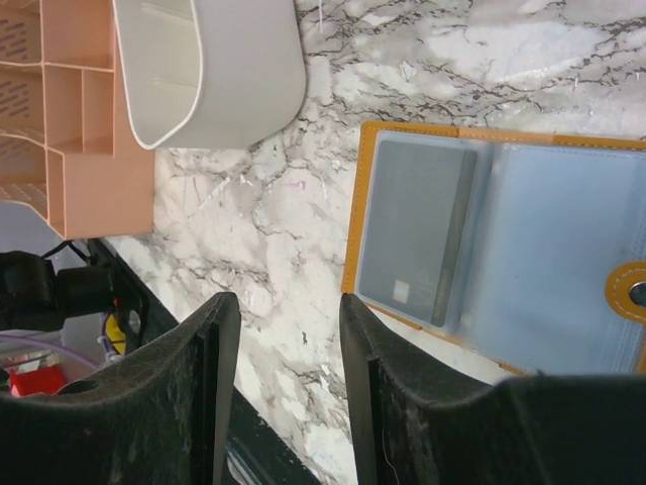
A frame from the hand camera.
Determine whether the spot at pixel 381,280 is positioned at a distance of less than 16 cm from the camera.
No
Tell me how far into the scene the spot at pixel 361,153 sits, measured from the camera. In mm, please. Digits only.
248
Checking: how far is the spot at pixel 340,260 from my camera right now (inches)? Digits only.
10.9
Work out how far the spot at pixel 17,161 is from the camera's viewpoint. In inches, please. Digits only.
24.6
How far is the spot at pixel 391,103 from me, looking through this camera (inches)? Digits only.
9.4
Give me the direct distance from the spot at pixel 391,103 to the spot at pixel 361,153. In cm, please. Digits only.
3.0
